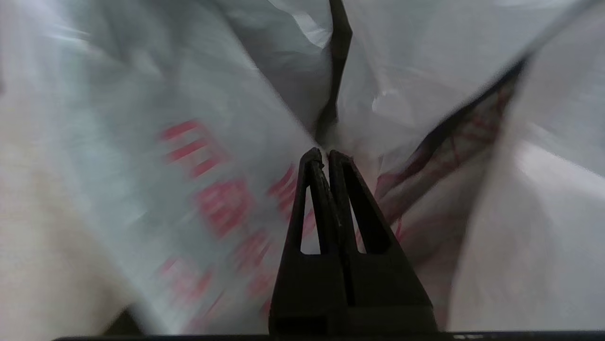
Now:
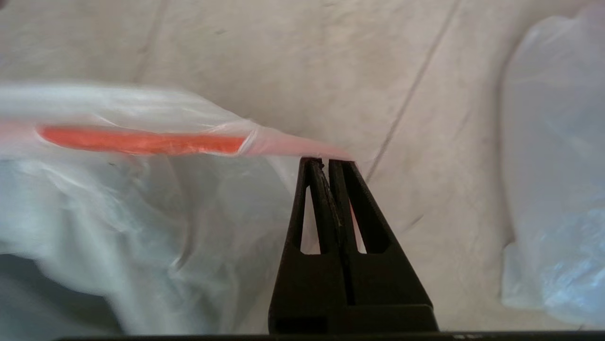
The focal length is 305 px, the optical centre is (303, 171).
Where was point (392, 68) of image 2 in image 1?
out of view
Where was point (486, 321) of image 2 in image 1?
out of view
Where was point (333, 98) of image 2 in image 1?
out of view
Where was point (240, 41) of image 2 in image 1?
out of view
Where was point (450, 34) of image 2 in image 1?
out of view
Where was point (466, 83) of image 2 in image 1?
out of view
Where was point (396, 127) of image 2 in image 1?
out of view
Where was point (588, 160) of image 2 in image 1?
out of view
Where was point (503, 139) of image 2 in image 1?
out of view
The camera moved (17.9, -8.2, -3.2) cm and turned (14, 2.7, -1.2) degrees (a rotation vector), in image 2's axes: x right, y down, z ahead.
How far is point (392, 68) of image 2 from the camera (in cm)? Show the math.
Same point in image 1: out of view, so can't triangulate
Depth by eye ≈ 34.2 cm
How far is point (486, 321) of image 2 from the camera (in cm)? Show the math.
Same point in image 1: out of view, so can't triangulate
Depth by eye ≈ 36.6 cm
